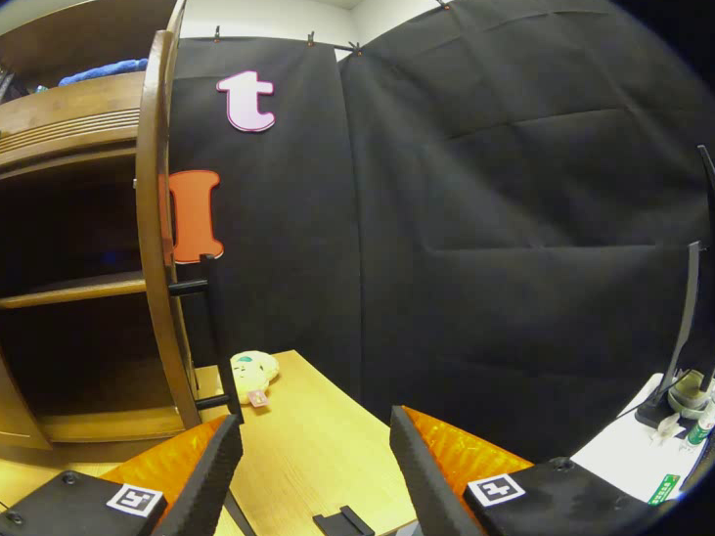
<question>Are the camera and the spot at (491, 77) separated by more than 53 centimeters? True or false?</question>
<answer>True</answer>
